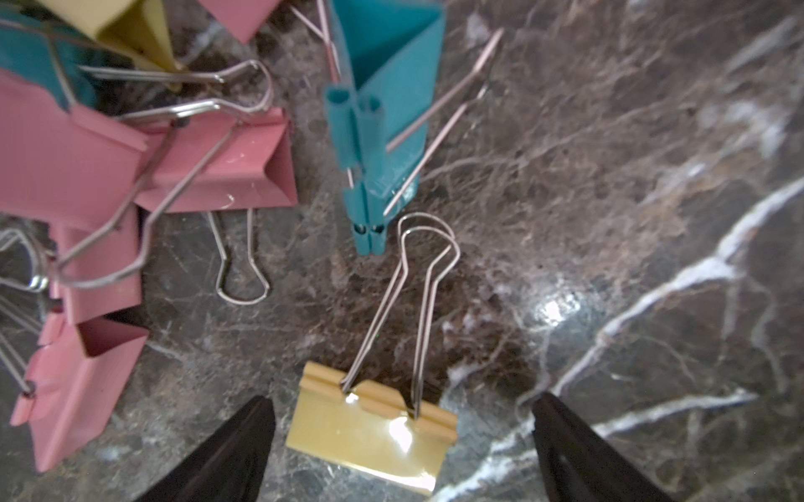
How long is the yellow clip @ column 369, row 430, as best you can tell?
About 5.0cm
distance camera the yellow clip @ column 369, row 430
About 8.9cm
